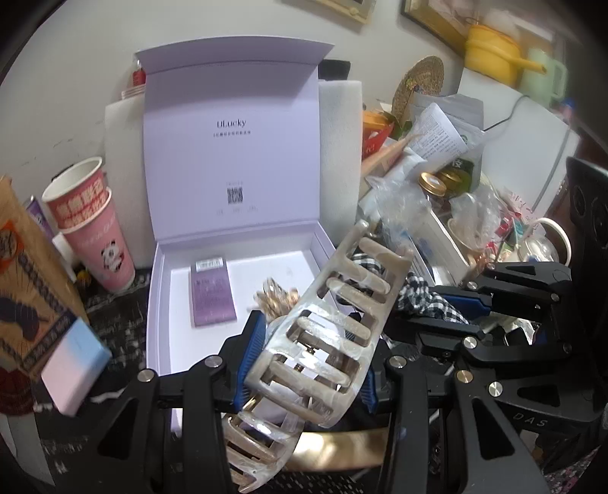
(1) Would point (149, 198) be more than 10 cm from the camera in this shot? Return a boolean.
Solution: true
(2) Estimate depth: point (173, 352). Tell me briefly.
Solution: Around 22.2 cm.
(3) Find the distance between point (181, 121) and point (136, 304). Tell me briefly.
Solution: I'd say 24.5 cm.
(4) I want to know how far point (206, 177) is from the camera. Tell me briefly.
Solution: Maybe 25.4 cm.
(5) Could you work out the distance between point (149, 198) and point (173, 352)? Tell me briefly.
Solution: About 18.8 cm apart.
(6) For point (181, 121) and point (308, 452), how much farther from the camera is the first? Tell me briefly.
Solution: 7.5 cm more distance.
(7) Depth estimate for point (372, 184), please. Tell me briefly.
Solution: Around 28.6 cm.
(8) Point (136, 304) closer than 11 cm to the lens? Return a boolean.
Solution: false
